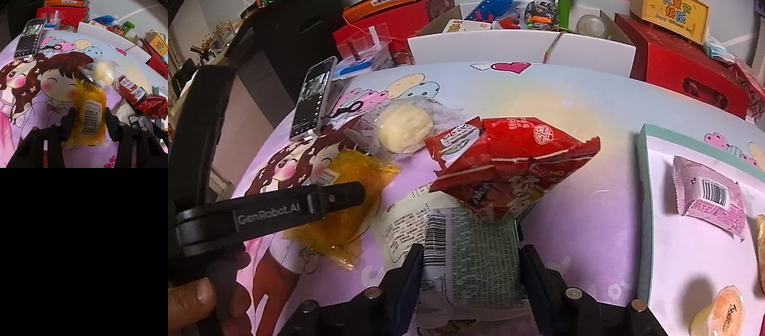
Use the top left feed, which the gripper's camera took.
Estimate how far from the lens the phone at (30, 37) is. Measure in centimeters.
~16.3 centimeters

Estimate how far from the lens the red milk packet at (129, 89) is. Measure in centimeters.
~15.4 centimeters

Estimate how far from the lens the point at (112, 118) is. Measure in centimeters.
~8.6 centimeters

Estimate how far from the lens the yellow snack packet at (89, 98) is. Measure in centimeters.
~10.6 centimeters

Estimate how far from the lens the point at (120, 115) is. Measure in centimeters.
~13.1 centimeters

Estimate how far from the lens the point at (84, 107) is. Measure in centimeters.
~9.7 centimeters

